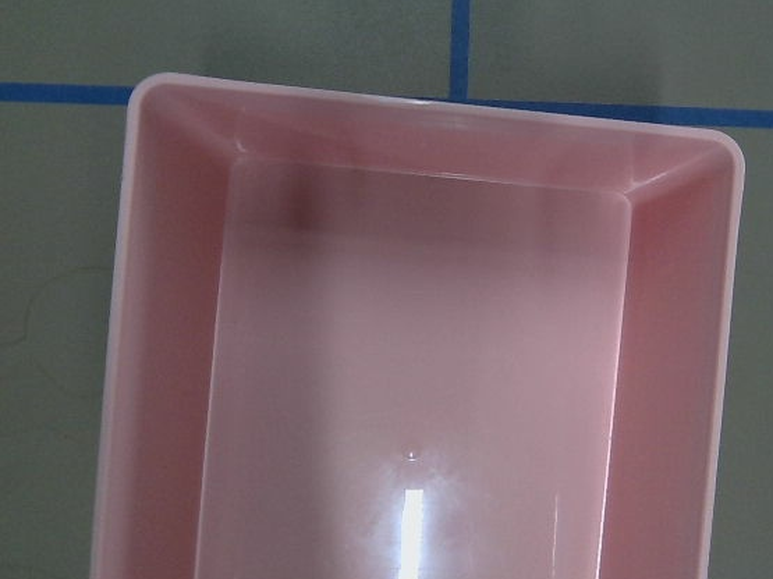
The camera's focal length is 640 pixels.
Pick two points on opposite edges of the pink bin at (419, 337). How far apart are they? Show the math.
Physical size ≈ 24.5 cm
Opposite edges: (109, 351), (720, 404)
Size in the image = √((720 - 109)² + (404 - 351)²) = 613 px
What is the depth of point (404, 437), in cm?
35.7
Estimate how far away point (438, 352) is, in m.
0.357
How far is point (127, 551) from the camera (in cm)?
27.3
